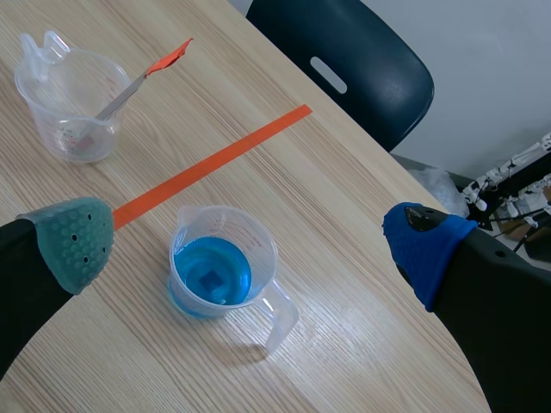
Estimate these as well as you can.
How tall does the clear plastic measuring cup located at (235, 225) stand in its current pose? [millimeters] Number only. 87
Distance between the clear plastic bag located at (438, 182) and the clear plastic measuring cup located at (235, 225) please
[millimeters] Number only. 1589
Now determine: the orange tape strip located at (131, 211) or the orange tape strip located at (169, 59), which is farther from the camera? orange tape strip located at (131, 211)
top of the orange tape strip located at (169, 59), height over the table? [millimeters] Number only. 176
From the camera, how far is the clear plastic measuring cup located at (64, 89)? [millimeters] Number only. 346
